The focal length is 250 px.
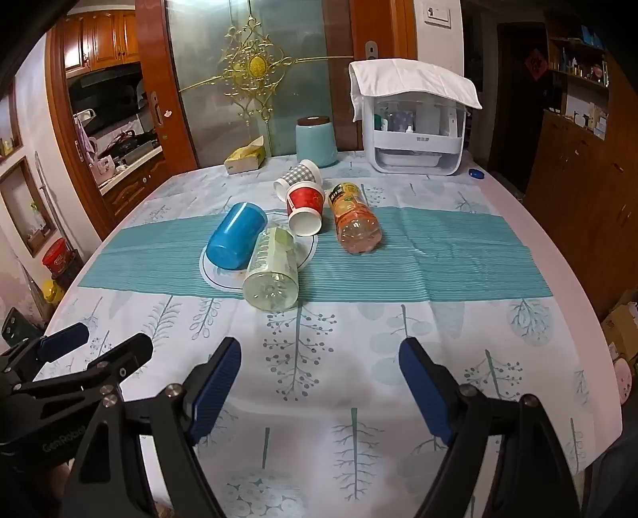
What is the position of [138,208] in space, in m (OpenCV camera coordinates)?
(-0.592, -0.216, 0.615)

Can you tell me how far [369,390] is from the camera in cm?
21.9

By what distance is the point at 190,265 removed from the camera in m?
0.38

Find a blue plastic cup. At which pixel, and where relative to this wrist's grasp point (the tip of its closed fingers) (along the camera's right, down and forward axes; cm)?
(236,235), offset (-12.2, -9.3, 20.9)

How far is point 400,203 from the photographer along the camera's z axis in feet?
1.50

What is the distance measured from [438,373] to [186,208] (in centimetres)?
63.5

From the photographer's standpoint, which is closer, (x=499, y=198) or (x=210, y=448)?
(x=210, y=448)

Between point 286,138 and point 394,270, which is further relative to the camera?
point 286,138

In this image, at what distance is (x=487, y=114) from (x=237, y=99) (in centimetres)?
275.3

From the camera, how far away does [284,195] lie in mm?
482

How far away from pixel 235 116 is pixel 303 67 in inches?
11.38

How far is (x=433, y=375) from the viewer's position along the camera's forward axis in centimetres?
8.5

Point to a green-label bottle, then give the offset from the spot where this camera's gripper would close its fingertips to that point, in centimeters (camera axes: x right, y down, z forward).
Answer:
[273, 269], offset (-5.1, -4.2, 13.0)

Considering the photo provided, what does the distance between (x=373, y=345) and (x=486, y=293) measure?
18.3 centimetres

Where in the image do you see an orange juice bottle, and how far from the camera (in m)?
(355, 217), 0.321 m

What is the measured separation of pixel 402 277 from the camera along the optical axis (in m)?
0.32

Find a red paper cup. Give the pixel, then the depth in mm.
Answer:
(304, 205), 369 mm

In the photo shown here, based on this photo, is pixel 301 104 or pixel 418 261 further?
pixel 301 104

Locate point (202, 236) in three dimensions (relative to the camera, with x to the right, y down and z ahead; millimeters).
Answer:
(-230, -76, 436)

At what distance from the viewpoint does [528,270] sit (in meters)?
0.30

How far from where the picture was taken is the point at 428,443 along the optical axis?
0.17 meters

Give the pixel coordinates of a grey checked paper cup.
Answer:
(299, 176)
